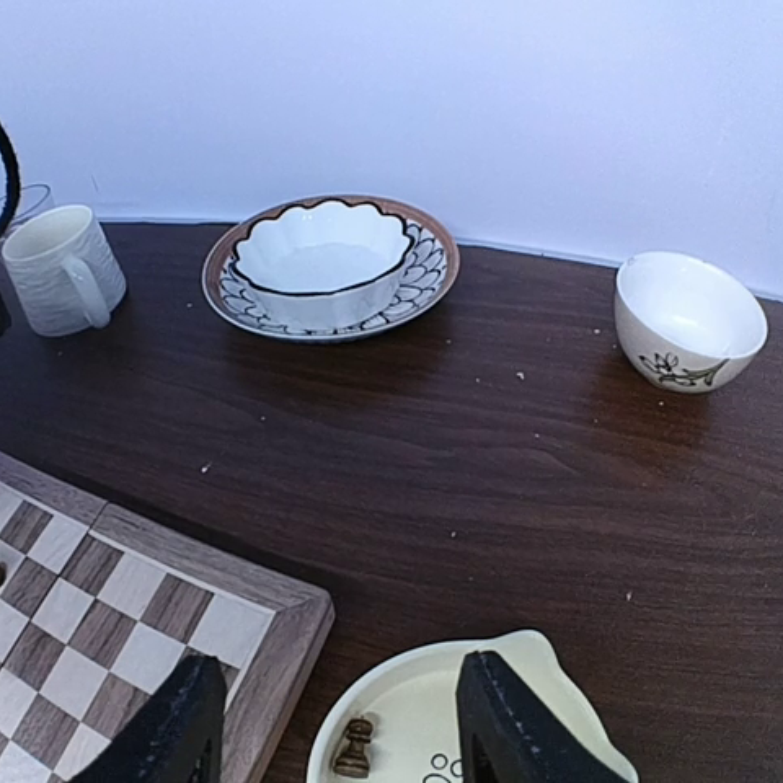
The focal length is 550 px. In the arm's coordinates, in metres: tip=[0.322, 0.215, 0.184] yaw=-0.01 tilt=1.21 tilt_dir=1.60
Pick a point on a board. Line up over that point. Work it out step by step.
Board: at (33, 669)
Where the gripper would land: (380, 767)
Error right in the image ≈ -0.174 m
Error up in the image ≈ 0.036 m
Image right, in the arm's axes = (cos(yaw), sin(yaw)) = (cos(-0.01), sin(-0.01)) = (1.000, -0.010)
Image up, in the arm's axes = (-sin(yaw), cos(yaw)) = (0.010, 1.000)
Move = error right × image right + error up × image up = -0.174 × (1.000, -0.010) + 0.036 × (0.010, 1.000) = (-0.174, 0.038) m
Target = tip + move = (0.322, 0.215) + (-0.174, 0.038) = (0.148, 0.253) m
Distance to move = √((-0.174)² + 0.038²) = 0.178 m
Already lined up (within 0.02 m)? 0.178 ≥ 0.02, so no
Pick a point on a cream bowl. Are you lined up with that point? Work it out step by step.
Cream bowl: at (689, 322)
Where the gripper would land: (380, 767)
Error right in the image ≈ 0.259 m
Error up in the image ≈ 0.266 m
Image right, in the arm's axes = (cos(yaw), sin(yaw)) = (cos(-0.01), sin(-0.01)) = (1.000, -0.010)
Image up, in the arm's axes = (-sin(yaw), cos(yaw)) = (0.010, 1.000)
Move = error right × image right + error up × image up = 0.259 × (1.000, -0.010) + 0.266 × (0.010, 1.000) = (0.262, 0.263) m
Target = tip + move = (0.322, 0.215) + (0.262, 0.263) = (0.584, 0.478) m
Distance to move = √(0.262² + 0.263²) = 0.371 m
Lined up (within 0.02 m)? 0.371 ≥ 0.02, so no
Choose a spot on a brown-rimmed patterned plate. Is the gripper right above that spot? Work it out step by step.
Brown-rimmed patterned plate: at (431, 269)
Where the gripper would land: (380, 767)
Error right in the image ≈ 0.062 m
Error up in the image ≈ 0.339 m
Image right, in the arm's axes = (cos(yaw), sin(yaw)) = (cos(-0.01), sin(-0.01)) = (1.000, -0.010)
Image up, in the arm's axes = (-sin(yaw), cos(yaw)) = (0.010, 1.000)
Move = error right × image right + error up × image up = 0.062 × (1.000, -0.010) + 0.339 × (0.010, 1.000) = (0.065, 0.338) m
Target = tip + move = (0.322, 0.215) + (0.065, 0.338) = (0.387, 0.553) m
Distance to move = √(0.065² + 0.338²) = 0.344 m
Lined up (within 0.02 m)? 0.344 ≥ 0.02, so no
